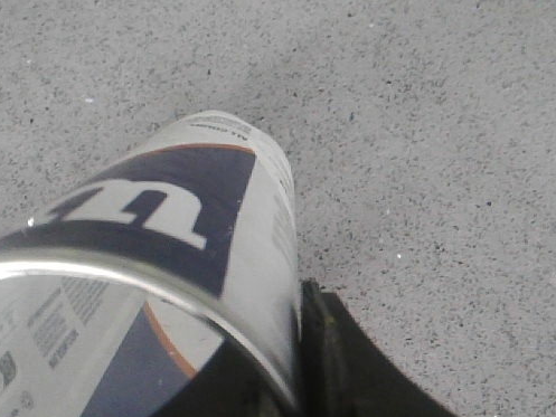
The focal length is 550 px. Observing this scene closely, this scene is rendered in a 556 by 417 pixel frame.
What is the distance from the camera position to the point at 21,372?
127 mm

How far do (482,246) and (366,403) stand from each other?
266 millimetres

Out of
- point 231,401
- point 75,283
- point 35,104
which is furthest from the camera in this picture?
point 35,104

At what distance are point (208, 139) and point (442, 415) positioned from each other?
0.123 metres

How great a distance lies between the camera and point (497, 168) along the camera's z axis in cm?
32.6

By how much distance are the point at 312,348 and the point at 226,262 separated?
0.021 metres

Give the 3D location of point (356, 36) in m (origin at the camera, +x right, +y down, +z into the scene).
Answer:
(0.047, -0.104, 0.332)

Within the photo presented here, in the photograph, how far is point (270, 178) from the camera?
0.571ft

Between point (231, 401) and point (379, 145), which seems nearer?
point (231, 401)

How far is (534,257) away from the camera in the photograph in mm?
317

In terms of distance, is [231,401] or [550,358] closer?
[231,401]

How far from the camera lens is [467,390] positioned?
11.67 inches

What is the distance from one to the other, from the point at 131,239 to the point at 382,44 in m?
0.279

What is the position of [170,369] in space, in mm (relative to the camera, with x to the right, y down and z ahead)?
(-31, 46, 160)

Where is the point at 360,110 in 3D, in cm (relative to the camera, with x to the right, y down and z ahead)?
(4.9, -5.8, 32.2)

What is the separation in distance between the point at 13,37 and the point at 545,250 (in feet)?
1.050

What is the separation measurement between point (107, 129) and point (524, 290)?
0.815 feet

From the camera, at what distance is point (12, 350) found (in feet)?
0.411

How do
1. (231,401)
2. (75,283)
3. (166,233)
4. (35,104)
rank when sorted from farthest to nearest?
(35,104) > (75,283) > (166,233) > (231,401)

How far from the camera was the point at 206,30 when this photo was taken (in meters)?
0.320

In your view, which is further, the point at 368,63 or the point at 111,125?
the point at 368,63

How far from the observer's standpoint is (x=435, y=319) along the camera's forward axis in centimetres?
30.2

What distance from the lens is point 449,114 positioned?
329 mm
